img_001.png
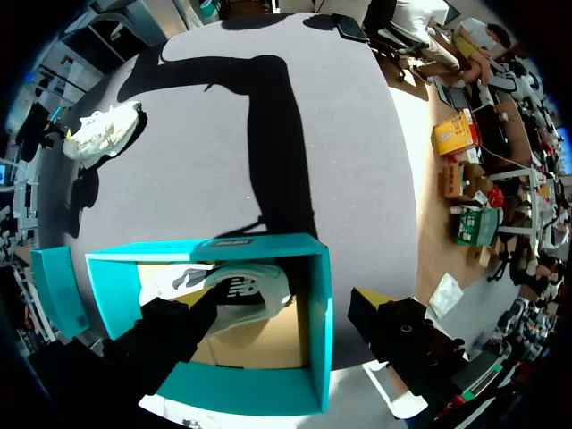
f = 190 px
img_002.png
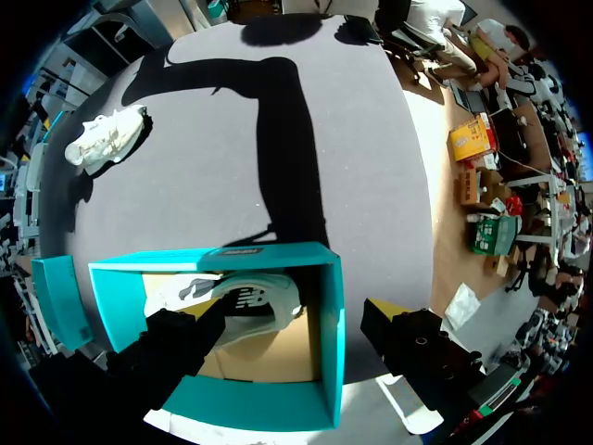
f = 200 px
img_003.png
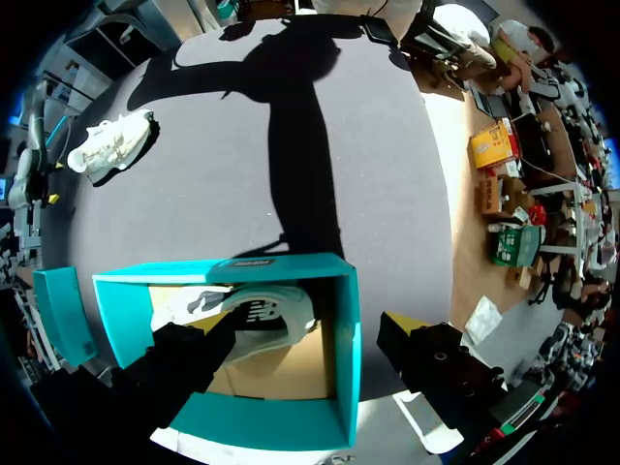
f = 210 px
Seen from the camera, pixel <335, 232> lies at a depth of 0.316 m.
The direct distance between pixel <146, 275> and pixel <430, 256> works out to 0.423 m.
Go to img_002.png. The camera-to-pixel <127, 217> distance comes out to 0.312 m.
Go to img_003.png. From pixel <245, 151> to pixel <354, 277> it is 0.268 m.
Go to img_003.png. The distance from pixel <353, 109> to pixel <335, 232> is 0.225 m.
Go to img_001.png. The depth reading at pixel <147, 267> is 0.309 m.
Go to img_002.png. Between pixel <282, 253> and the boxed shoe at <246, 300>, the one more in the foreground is pixel <282, 253>.
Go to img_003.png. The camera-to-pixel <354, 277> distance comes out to 0.176 m.
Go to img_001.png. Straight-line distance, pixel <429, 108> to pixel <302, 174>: 1.668 m.
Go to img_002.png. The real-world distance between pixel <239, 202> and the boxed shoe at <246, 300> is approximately 0.157 m.
